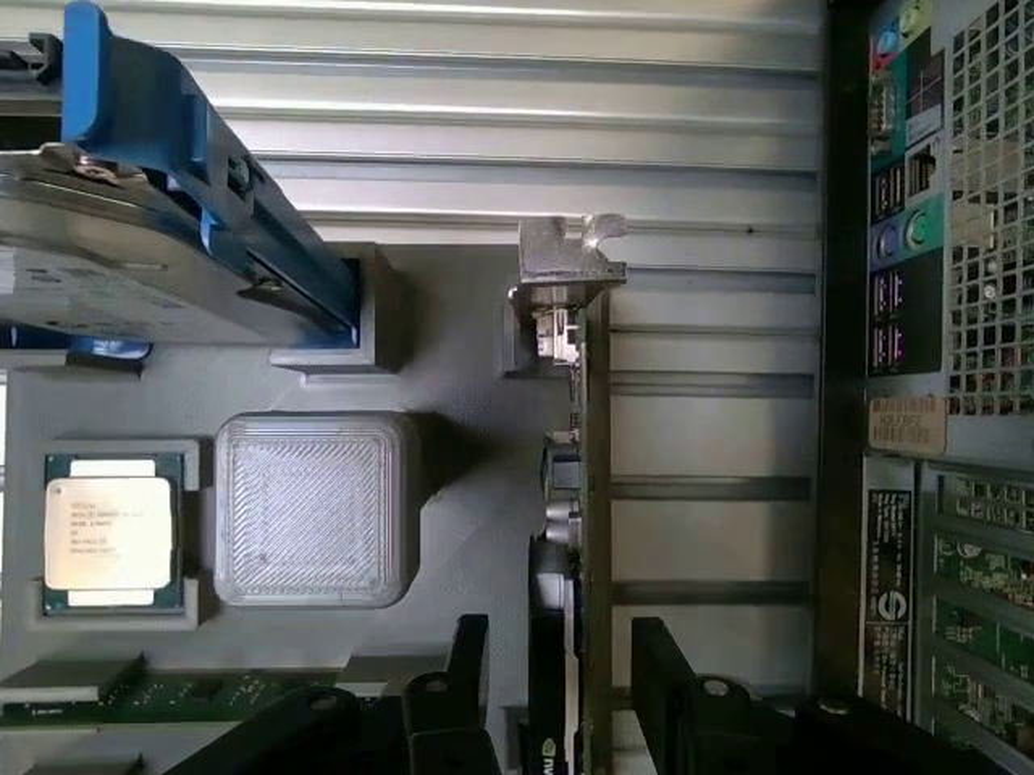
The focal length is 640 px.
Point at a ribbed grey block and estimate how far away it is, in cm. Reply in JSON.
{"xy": [315, 509], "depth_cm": 8.9}
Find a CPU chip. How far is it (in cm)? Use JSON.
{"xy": [112, 530], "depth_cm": 21.2}
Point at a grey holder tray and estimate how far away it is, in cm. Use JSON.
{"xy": [454, 535], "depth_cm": 23.2}
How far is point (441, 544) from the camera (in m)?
0.231
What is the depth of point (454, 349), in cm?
23.4
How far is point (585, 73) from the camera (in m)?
0.244
